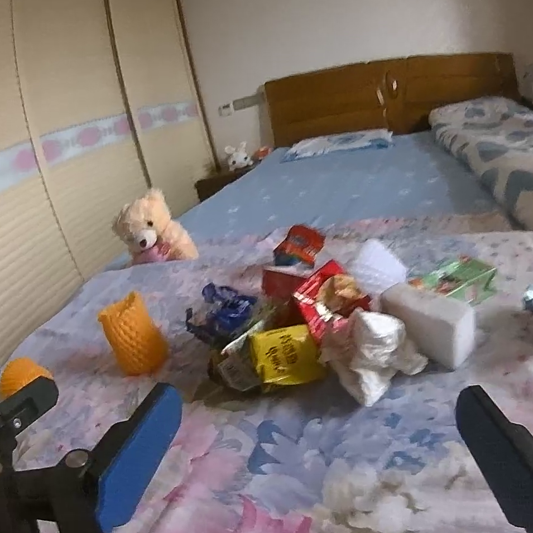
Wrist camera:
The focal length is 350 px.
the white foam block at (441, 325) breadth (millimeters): 42
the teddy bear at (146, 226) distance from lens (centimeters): 62.3
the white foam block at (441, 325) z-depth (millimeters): 228
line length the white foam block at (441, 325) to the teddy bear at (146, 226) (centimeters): 60.0
